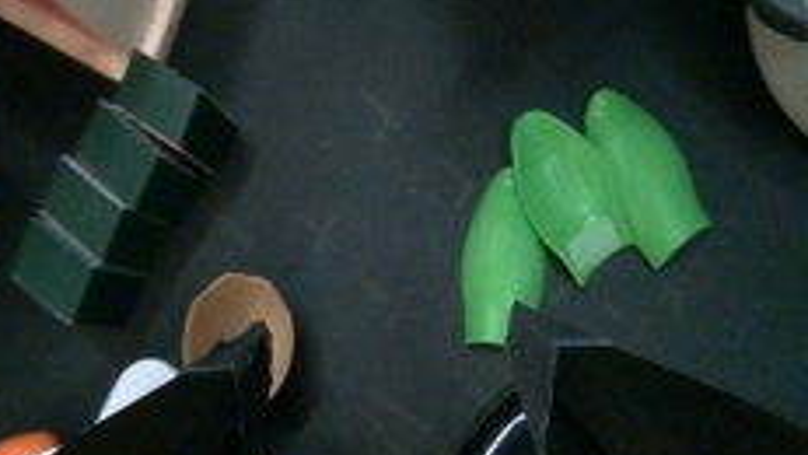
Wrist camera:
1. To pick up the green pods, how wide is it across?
3.2 centimetres
